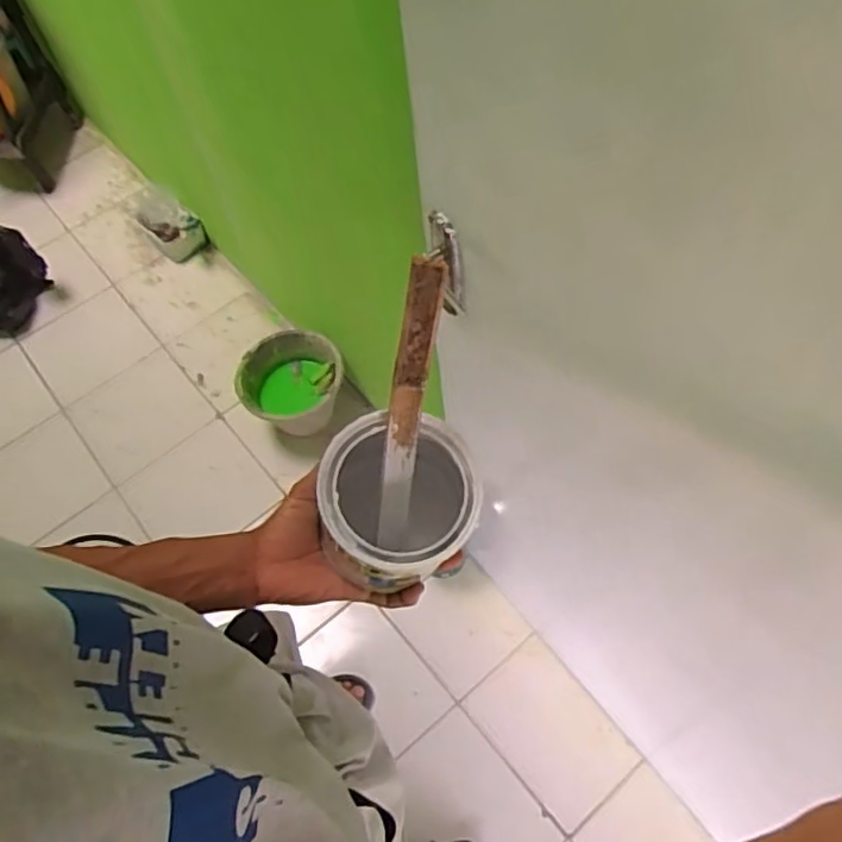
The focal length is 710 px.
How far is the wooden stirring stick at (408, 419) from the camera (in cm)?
45.9
